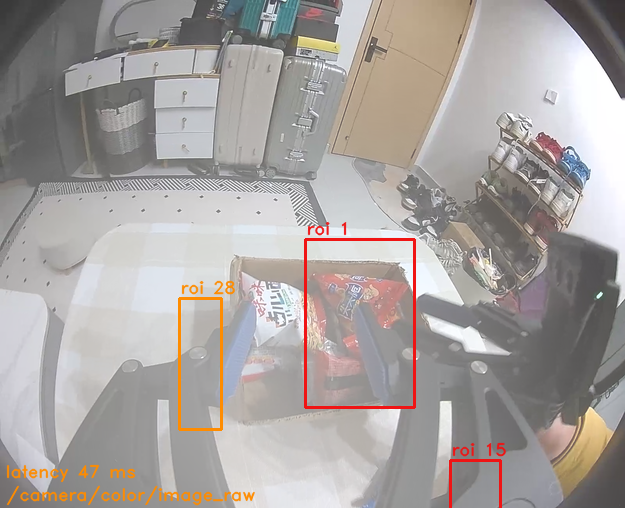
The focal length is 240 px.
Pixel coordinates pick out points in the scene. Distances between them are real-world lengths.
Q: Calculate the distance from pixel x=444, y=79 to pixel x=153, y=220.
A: 336.0 centimetres
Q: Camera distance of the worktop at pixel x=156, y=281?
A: 35.4 centimetres
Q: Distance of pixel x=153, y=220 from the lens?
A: 119.0 centimetres
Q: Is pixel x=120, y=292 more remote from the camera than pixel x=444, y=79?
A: no
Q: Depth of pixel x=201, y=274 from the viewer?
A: 39.2 centimetres
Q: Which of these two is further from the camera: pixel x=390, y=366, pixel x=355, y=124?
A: pixel x=355, y=124
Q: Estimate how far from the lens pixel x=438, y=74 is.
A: 202.9 centimetres
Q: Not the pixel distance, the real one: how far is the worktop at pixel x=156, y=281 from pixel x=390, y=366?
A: 40.2 centimetres
